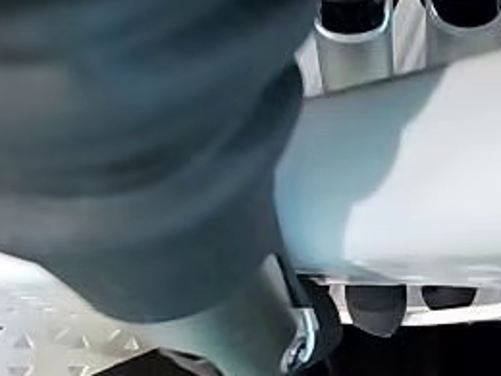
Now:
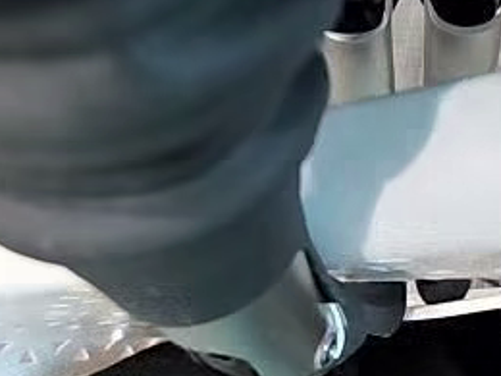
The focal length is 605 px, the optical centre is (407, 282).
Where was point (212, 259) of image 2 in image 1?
on the gripper
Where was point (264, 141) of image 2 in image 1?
on the gripper
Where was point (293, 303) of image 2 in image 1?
on the gripper
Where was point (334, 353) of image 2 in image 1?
on the gripper
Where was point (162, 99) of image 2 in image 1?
on the gripper
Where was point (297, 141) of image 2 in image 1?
on the gripper
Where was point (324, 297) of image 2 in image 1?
on the gripper
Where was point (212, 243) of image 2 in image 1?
on the gripper
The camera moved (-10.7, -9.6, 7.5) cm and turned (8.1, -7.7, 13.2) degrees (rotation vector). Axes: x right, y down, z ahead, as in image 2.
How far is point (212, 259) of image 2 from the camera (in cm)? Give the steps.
In image 1: it moves with the camera, so can't triangulate
Depth ≈ 6.4 cm
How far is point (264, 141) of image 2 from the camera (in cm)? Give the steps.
In image 1: it moves with the camera, so can't triangulate
Depth ≈ 5.7 cm
